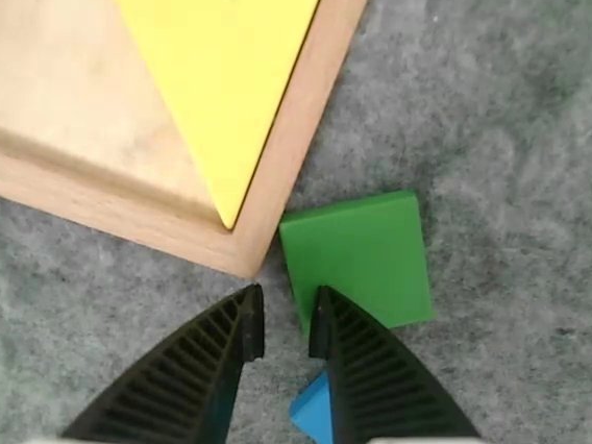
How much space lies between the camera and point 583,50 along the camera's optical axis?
0.122 meters

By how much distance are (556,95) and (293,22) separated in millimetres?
72

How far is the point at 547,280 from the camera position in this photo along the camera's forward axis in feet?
0.443

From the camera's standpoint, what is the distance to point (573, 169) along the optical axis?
12.9 cm

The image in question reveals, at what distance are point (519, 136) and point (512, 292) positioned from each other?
0.044 m

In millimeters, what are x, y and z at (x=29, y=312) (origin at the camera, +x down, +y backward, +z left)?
(25, -128, 73)

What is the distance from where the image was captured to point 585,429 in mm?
146

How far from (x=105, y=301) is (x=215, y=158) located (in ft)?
0.169

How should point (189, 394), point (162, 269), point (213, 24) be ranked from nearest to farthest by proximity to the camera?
point (189, 394) → point (213, 24) → point (162, 269)

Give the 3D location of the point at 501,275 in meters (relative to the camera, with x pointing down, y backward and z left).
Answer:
(0.015, -0.134, -0.058)

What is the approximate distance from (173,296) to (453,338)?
81 millimetres

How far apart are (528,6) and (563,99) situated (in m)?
0.025

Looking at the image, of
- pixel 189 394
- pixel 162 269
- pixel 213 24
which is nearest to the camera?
pixel 189 394

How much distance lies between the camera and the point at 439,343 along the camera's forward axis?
13.7 cm

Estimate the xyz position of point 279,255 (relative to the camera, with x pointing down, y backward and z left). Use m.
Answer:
(0.009, -0.129, 0.004)

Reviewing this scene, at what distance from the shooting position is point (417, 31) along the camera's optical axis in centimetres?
12.0

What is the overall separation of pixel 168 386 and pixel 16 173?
0.213 feet

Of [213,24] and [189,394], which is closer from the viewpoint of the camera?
[189,394]

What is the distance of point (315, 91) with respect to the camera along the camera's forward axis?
0.112 m

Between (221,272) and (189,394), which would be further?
(221,272)

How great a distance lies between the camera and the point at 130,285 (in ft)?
0.421

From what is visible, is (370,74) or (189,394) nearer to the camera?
(189,394)

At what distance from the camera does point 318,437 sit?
13.1 centimetres
